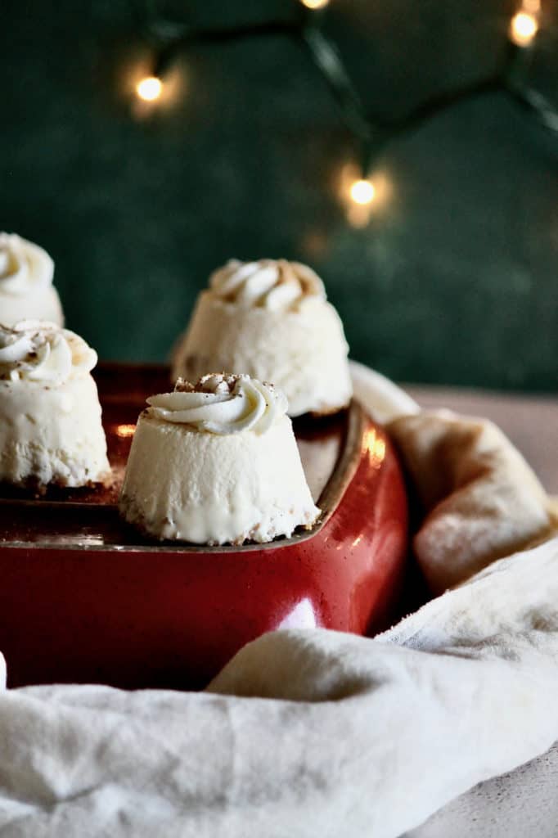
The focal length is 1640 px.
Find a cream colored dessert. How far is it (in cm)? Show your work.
Location: (217, 464)
Edge pixels: (128, 461), (303, 471)
Span in pixels = √((303 - 128)² + (471 - 461)²) = 175 px
Real span ≈ 6.0 cm
Depth = focal length × real span / span in pixels = 1640 × 6.0 / 175 = 56.2 cm
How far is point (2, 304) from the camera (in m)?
0.730
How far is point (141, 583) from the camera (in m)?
0.543
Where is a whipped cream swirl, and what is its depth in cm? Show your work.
Location: (221, 405)
Edge pixels: (147, 403), (286, 405)
Span in pixels = √((286 - 147)² + (405 - 403)²) = 139 px
Real span ≈ 4.8 cm
Depth = focal length × real span / span in pixels = 1640 × 4.8 / 139 = 56.6 cm
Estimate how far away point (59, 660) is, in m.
0.537
